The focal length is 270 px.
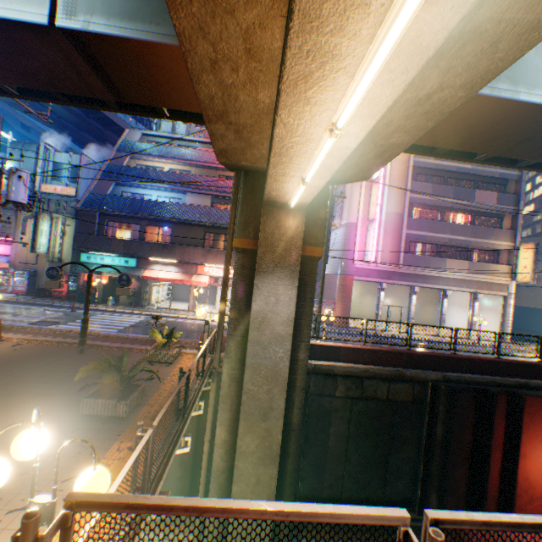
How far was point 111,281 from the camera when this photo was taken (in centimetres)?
2536

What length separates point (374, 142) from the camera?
580cm

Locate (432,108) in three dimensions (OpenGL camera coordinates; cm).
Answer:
(270, 271, -453)

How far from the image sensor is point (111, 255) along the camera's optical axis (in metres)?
22.1

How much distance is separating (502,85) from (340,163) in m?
3.37

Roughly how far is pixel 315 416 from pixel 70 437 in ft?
31.2

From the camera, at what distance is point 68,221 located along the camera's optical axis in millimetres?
23609

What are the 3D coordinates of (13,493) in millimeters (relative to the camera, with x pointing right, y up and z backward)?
(-3974, -3425, -4176)

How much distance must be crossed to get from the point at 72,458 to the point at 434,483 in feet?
45.9

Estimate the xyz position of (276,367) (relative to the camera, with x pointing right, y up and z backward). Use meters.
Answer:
(0.19, -3.34, -9.34)

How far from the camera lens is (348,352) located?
12.5 metres

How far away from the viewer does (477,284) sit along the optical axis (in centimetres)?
2398

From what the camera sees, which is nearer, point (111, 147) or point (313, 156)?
point (313, 156)

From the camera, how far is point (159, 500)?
1.83 metres

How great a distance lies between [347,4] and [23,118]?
6818cm

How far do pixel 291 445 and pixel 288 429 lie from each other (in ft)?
1.97

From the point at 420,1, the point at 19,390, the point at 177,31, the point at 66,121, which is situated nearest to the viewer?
the point at 420,1

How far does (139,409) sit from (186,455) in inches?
224

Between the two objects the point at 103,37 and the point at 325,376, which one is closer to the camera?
the point at 103,37

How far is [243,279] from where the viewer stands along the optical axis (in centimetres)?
966

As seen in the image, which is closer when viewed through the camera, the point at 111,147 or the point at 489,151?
the point at 489,151

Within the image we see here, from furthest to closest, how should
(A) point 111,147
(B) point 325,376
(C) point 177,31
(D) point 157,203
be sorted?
(A) point 111,147
(D) point 157,203
(B) point 325,376
(C) point 177,31

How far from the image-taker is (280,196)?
8.34 meters
